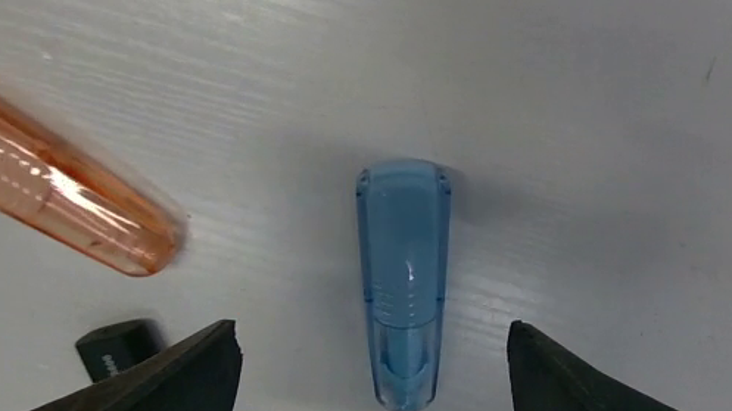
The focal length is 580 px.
Is the gap between the fingertips and the blue-capped marker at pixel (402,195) smaller than 0.8 in?
A: Yes
B: No
-> B
